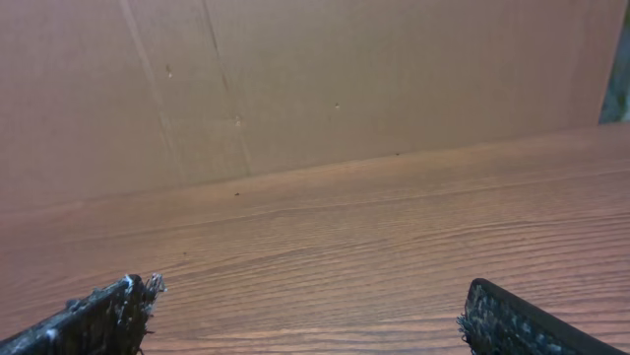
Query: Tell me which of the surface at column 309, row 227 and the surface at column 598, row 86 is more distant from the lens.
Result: the surface at column 598, row 86
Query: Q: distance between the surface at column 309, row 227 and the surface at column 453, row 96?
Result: 35.8 cm
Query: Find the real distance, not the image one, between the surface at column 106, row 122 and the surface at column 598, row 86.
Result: 90.9 cm
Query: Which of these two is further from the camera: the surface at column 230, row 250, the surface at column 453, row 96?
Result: the surface at column 453, row 96
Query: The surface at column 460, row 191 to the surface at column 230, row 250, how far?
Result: 33.8 cm
